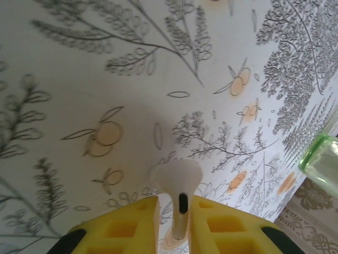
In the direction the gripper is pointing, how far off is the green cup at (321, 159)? 15 cm
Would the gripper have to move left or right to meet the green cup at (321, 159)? right
